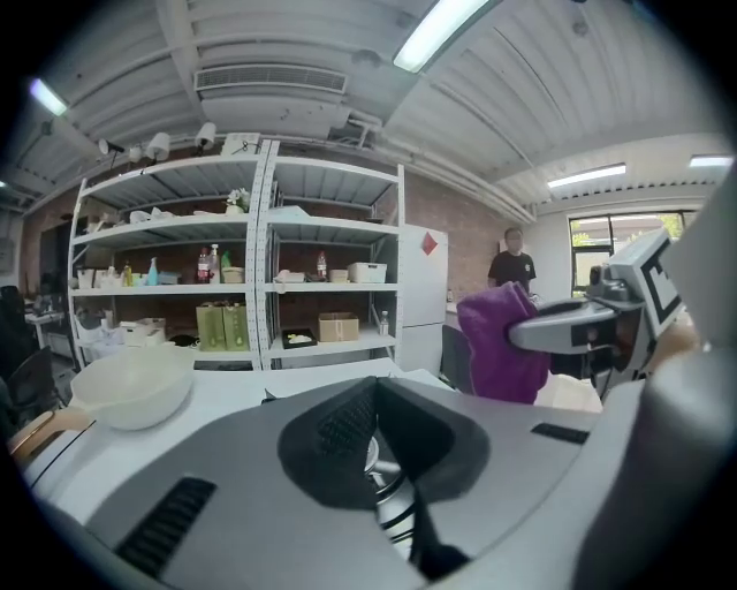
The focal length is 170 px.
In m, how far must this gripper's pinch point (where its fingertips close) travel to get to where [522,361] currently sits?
0.15

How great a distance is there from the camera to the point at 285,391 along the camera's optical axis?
1.190ft

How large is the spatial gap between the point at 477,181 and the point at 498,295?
2.74m

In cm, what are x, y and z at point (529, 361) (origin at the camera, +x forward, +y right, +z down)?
(13.2, 15.8, 6.7)

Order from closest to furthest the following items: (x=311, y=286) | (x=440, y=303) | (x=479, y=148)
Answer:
(x=311, y=286) → (x=440, y=303) → (x=479, y=148)

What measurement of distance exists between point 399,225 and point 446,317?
50.26 inches

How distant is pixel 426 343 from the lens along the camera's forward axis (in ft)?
4.96

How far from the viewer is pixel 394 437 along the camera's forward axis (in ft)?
0.28

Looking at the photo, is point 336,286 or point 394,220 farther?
point 394,220

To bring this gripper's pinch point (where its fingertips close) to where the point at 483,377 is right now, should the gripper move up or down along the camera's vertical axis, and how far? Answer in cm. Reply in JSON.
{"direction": "down", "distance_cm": 3.6}

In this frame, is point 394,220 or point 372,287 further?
point 394,220

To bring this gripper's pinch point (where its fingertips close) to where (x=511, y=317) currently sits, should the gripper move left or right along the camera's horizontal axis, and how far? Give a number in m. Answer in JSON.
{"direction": "right", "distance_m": 0.126}

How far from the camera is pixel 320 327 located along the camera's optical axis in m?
1.16

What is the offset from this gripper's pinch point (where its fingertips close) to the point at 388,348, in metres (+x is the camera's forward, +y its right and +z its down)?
(1.363, 0.141, 0.417)

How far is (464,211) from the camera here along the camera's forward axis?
96.39 inches

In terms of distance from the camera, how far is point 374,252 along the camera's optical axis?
1.75 meters

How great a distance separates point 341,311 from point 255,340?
37.38 inches

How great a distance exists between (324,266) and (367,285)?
33.8 centimetres

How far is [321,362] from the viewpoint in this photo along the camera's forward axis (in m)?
1.69

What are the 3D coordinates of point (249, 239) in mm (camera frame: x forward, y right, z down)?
(878, -720, -328)

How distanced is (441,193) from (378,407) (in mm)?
2850

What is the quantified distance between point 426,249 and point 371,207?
79.0cm

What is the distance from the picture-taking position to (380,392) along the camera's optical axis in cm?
10.2

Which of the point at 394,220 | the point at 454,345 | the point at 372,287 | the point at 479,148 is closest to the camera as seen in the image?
the point at 454,345

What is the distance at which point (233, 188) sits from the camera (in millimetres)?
1131

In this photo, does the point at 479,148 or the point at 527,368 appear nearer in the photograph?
the point at 527,368

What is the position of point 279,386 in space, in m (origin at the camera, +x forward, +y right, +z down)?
(0.378, -0.232, 0.232)
